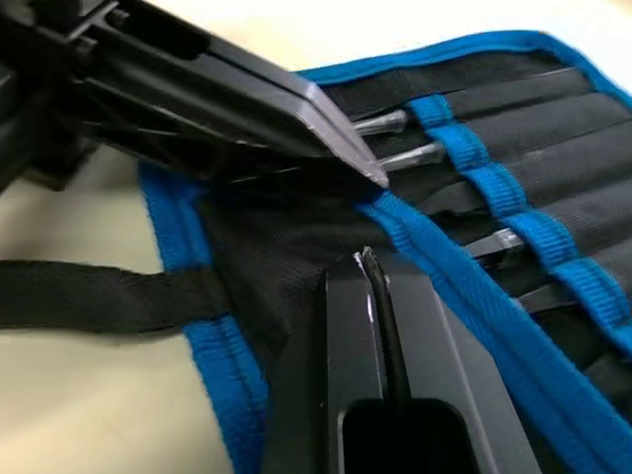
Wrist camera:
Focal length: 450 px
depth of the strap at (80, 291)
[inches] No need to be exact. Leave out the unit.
4
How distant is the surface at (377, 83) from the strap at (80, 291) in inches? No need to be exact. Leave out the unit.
4
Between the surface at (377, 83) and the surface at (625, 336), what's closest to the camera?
surface at (625, 336)
